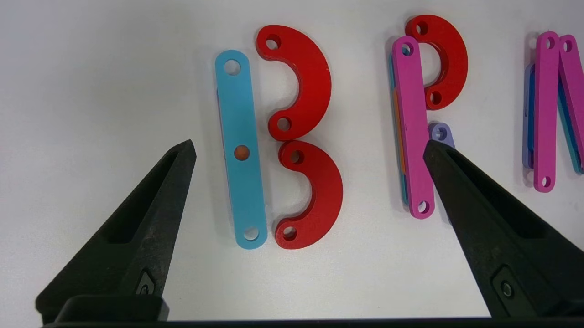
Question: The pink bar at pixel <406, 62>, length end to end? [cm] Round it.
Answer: about 13 cm

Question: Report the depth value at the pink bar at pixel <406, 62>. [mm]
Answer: about 202 mm

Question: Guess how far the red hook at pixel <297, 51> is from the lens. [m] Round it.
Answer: about 0.19 m

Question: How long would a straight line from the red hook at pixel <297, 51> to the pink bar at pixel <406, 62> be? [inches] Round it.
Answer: about 3 in

